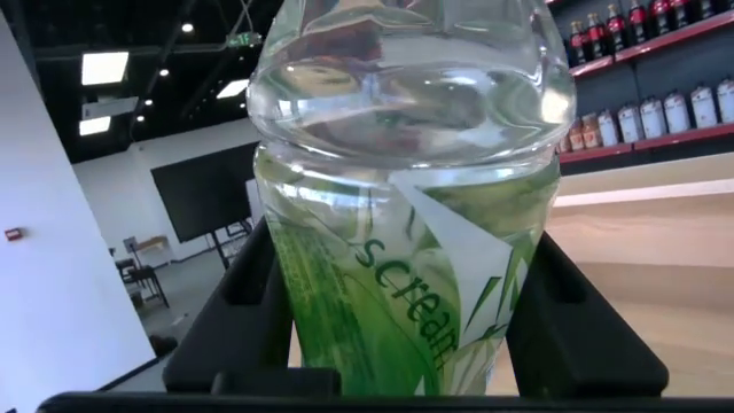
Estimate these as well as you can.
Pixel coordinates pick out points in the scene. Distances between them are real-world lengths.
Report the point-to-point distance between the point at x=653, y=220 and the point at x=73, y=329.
383.3 cm

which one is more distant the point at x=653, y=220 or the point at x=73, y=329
The point at x=73, y=329

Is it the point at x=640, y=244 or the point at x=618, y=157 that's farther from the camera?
The point at x=618, y=157

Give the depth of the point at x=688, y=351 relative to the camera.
45.9 cm

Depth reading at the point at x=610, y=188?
60.0 cm

